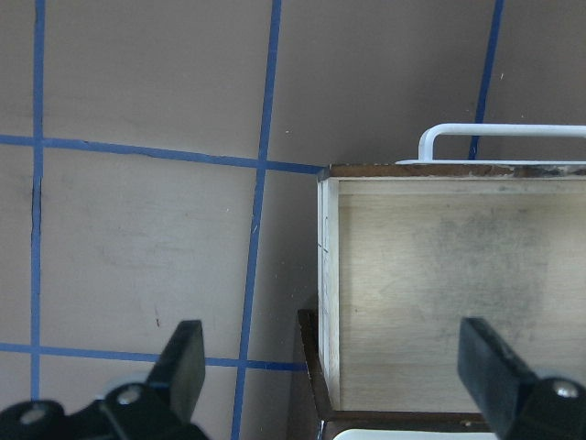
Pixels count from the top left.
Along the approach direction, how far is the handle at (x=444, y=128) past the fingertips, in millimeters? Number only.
203
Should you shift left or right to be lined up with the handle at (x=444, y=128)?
right
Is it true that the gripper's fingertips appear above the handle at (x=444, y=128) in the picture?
no
